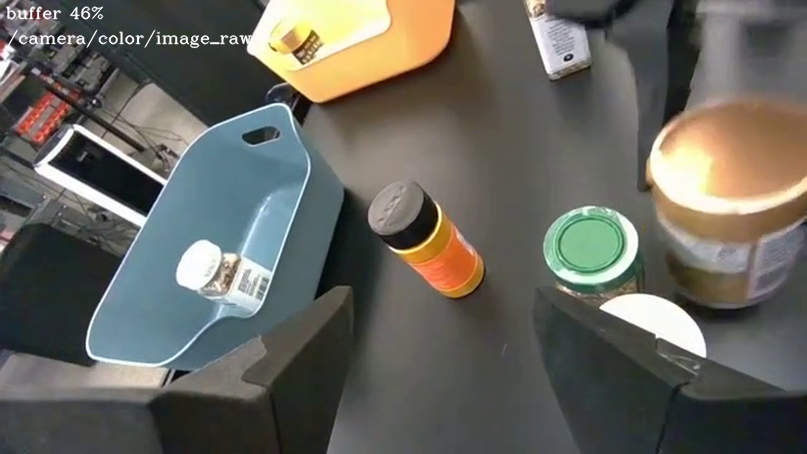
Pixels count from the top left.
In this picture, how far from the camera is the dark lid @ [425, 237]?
27.9 centimetres.
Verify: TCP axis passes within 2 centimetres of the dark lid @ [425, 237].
No.
